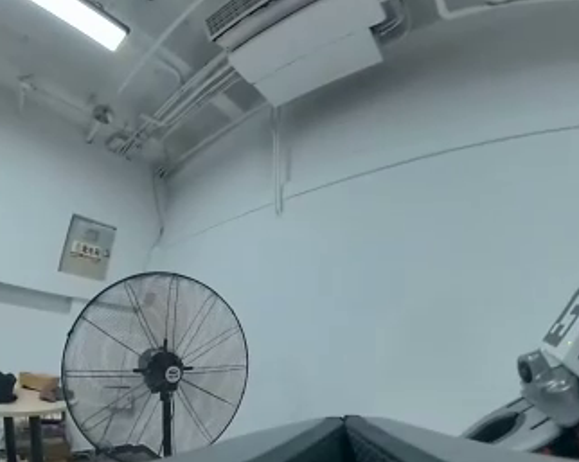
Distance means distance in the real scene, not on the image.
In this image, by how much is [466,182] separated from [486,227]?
10.64 inches

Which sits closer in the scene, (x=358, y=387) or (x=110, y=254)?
(x=358, y=387)

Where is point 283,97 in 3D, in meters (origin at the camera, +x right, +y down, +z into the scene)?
(-0.069, -1.008, 2.054)

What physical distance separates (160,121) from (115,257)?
1422 mm

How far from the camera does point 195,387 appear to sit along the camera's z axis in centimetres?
102.2

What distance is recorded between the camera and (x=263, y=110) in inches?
99.18

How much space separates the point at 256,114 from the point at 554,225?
2.460m

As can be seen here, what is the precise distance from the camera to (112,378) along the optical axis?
0.909 meters

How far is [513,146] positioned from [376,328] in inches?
47.14

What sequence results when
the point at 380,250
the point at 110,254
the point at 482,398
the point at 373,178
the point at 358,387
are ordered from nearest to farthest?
the point at 482,398
the point at 358,387
the point at 380,250
the point at 373,178
the point at 110,254

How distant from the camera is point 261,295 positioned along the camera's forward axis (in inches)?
70.18

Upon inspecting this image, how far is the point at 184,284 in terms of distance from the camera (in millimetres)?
1137

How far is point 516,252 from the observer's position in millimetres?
946

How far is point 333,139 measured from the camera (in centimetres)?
190.7

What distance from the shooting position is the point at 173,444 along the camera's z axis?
3.053ft

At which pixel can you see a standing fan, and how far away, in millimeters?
(155, 367), 989 millimeters

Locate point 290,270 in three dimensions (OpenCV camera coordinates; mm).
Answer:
(2, 246, 1704)

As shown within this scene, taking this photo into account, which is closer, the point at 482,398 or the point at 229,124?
the point at 482,398
